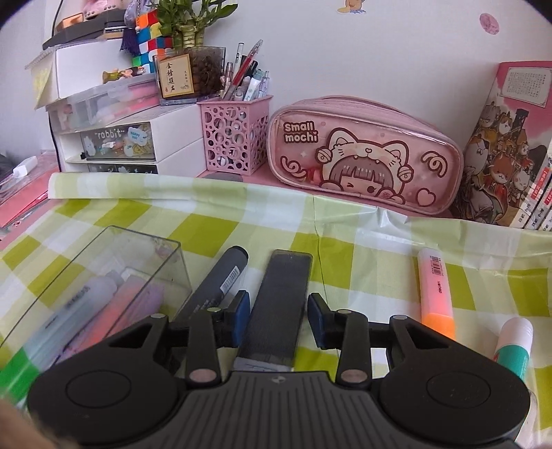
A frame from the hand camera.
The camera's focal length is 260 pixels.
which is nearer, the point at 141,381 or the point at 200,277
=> The point at 141,381
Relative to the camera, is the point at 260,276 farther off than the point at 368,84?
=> No
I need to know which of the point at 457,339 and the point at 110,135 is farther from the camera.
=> The point at 110,135
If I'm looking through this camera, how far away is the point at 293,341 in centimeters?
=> 12.9cm
